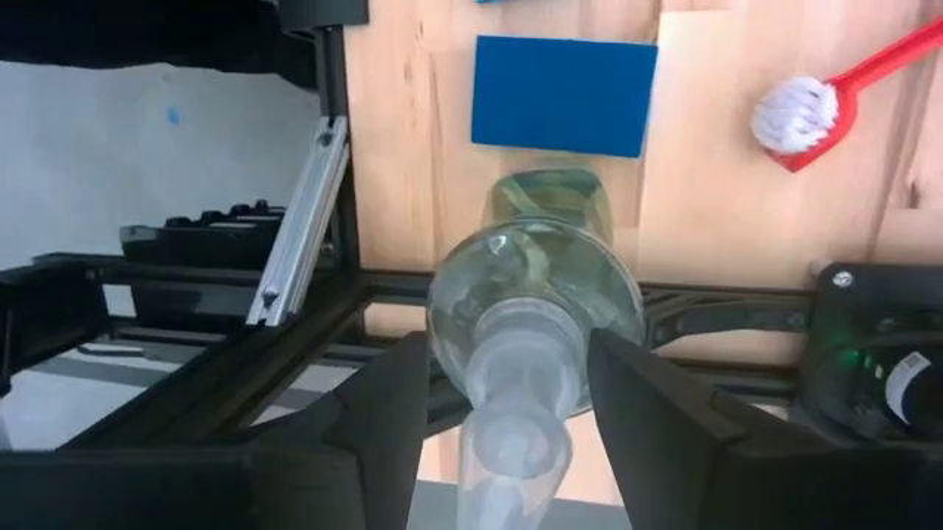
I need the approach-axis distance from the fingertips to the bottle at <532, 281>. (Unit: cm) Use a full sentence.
Along the gripper's pointing direction, the bottle at <532, 281> lies ahead of the fingertips by 2.4 cm.
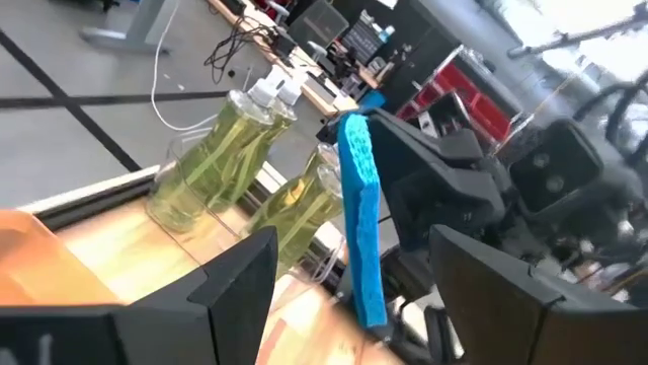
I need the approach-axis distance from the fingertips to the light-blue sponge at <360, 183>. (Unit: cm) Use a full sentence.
Along the gripper's pointing direction, the light-blue sponge at <360, 183> lies ahead of the fingertips by 2.6 cm.
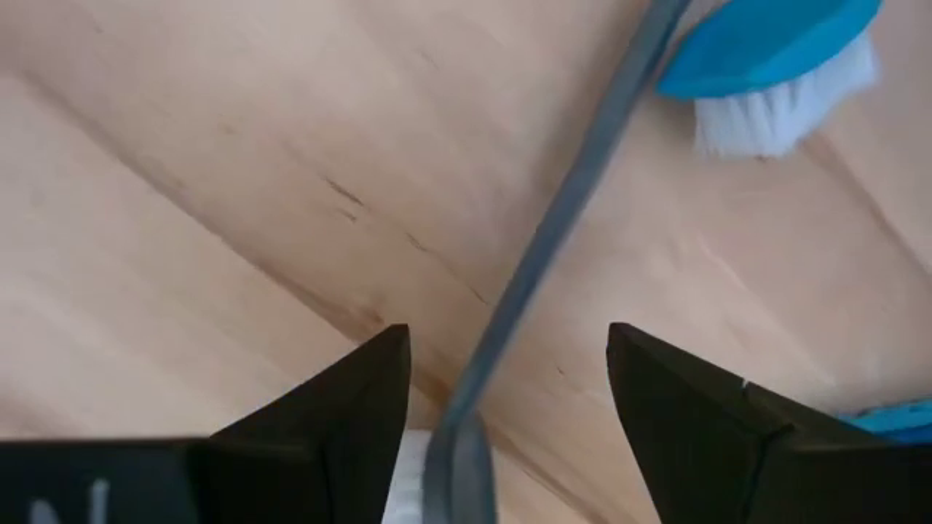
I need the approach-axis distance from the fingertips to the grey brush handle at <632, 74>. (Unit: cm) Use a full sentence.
Along the gripper's pointing direction, the grey brush handle at <632, 74> lies ahead of the fingertips by 4.0 cm.
